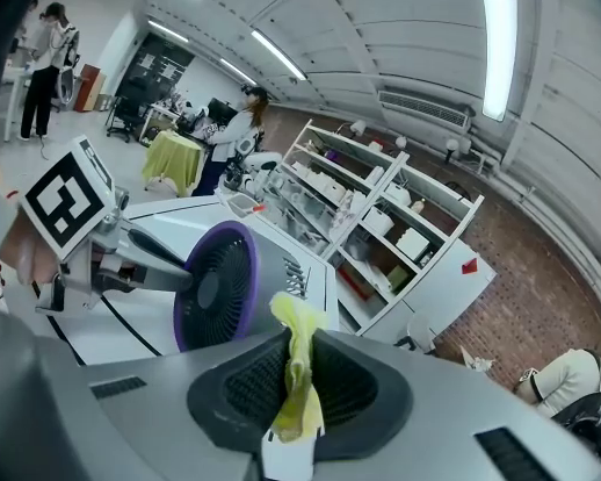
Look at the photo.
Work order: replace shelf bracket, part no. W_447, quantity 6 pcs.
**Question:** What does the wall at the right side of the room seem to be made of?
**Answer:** It seems to be made of brick.

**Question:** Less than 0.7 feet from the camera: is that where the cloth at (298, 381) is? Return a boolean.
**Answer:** true

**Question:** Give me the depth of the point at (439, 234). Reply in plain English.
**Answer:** Looks like 5 feet.

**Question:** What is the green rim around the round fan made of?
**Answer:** The rim is purple, not green.

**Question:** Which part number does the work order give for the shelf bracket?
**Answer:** W_447

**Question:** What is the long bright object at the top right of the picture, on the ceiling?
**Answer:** A fluorescent light.

